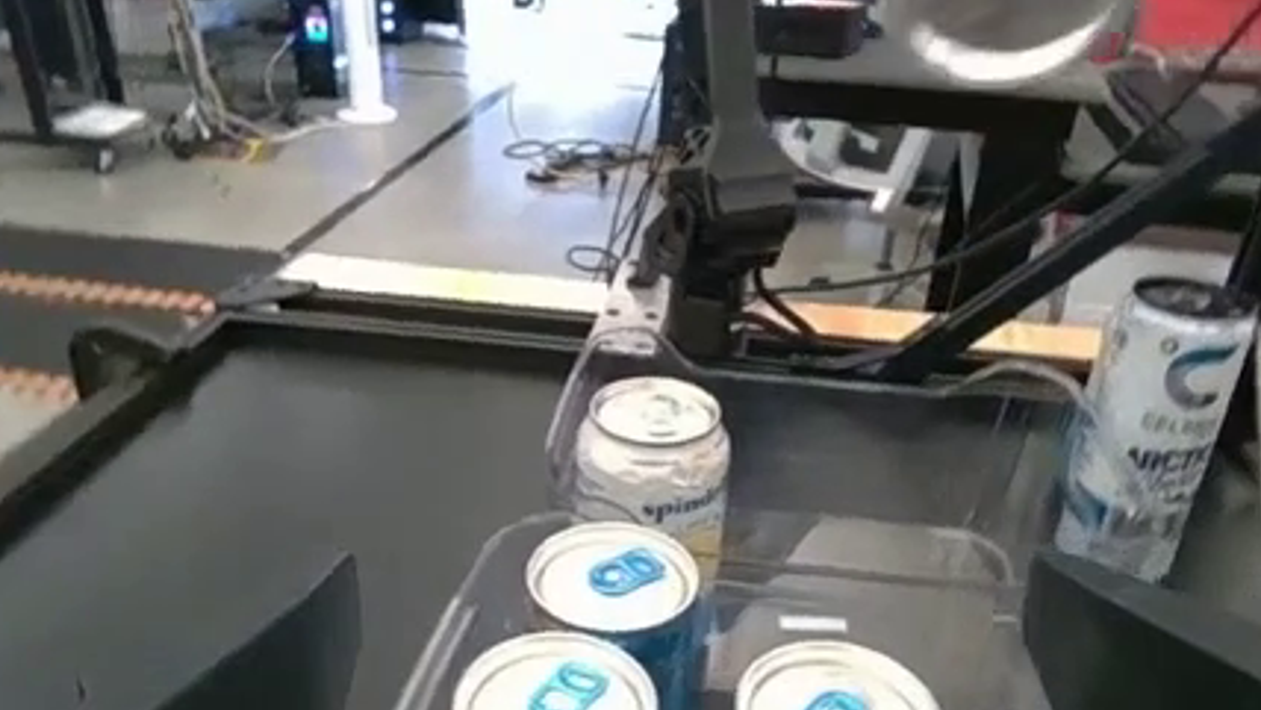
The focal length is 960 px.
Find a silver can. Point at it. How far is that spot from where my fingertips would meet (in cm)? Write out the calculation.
Where the fingertips would meet: pixel (712, 599), depth ≈ 11.0 cm
Silver can: pixel (652, 452), depth ≈ 38.9 cm
Ahead = object depth - fingertip depth = 38.9 - 11.0 = 27.9 cm
Right of the fingertips ≈ 0.2 cm
Down from the fingertips ≈ -1.1 cm
Distance = √(ahead² + right² + down²) = √(27.9² + 0.2² + (-1.1)²) = 27.9 cm
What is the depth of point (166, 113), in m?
4.690
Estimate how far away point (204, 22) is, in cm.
492.3
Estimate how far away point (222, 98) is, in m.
4.877
